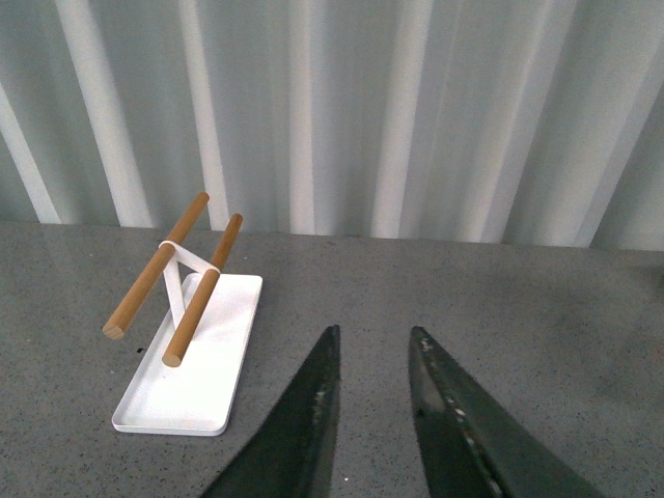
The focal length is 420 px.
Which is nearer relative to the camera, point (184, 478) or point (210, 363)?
point (184, 478)

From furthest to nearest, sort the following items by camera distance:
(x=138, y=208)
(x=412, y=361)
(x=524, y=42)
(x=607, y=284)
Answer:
1. (x=138, y=208)
2. (x=607, y=284)
3. (x=524, y=42)
4. (x=412, y=361)

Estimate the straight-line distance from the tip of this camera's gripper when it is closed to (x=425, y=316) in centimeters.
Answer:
45.0

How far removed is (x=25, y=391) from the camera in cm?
40.8

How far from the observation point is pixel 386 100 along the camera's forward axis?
59.2 centimetres

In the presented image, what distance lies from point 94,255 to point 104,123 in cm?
19.6

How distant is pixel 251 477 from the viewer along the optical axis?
57mm

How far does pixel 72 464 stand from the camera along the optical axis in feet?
1.146

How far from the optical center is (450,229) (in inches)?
27.92

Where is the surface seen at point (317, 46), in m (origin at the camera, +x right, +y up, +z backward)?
(-0.018, 0.272, -0.538)

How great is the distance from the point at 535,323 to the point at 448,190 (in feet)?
0.811

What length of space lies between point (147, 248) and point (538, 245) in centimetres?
65.4

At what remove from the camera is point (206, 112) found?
585mm

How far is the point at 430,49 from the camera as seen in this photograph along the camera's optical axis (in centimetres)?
54.3

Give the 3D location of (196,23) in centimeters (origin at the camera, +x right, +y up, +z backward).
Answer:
(-17.1, 29.3, -51.9)

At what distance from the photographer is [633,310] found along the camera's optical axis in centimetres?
56.7

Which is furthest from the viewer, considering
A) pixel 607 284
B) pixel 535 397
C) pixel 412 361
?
pixel 607 284

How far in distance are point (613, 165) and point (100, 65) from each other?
0.746m

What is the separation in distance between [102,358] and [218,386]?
0.460 ft

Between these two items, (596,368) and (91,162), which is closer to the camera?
(596,368)

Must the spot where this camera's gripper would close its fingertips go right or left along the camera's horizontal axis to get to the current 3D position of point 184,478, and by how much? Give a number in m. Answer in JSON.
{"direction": "left", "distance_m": 0.132}

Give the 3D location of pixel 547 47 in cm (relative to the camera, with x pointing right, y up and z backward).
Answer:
(28.1, 27.0, -53.4)

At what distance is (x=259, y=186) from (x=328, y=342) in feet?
2.009

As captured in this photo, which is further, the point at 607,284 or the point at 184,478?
the point at 607,284

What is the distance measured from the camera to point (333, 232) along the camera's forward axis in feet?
2.334

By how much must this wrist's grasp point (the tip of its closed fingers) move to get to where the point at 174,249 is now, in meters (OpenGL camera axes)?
(-0.161, 0.027, -0.300)

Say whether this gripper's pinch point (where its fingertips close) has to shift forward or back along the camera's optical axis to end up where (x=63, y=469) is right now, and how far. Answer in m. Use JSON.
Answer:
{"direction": "forward", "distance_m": 0.244}
